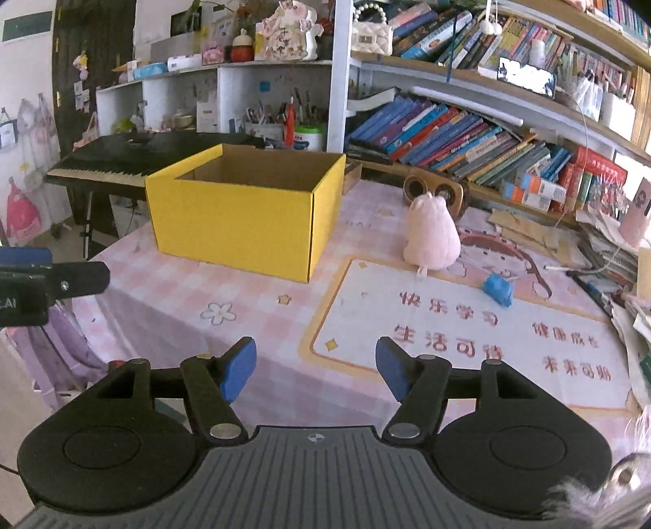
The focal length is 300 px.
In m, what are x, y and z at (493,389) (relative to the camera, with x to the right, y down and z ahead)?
(0.049, 0.032, 0.067)

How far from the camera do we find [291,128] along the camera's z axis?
756 mm

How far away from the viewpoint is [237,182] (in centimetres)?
54.6

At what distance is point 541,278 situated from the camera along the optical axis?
0.42 meters

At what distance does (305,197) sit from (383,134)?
1.813 ft

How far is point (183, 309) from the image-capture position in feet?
1.06

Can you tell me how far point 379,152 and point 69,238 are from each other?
90.48 inches

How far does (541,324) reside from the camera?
327 millimetres

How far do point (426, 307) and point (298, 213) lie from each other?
0.619 ft

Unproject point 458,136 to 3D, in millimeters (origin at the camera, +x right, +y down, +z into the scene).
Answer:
(375, -347, 669)

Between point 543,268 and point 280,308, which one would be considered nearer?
point 280,308

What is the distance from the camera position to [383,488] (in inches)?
1.62

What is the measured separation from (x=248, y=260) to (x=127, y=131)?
1.19 metres

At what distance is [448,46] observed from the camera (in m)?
0.56

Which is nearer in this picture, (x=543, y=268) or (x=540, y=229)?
(x=543, y=268)

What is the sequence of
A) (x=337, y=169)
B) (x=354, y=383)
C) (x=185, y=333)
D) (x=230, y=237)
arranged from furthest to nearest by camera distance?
1. (x=337, y=169)
2. (x=230, y=237)
3. (x=185, y=333)
4. (x=354, y=383)

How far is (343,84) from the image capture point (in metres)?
0.63
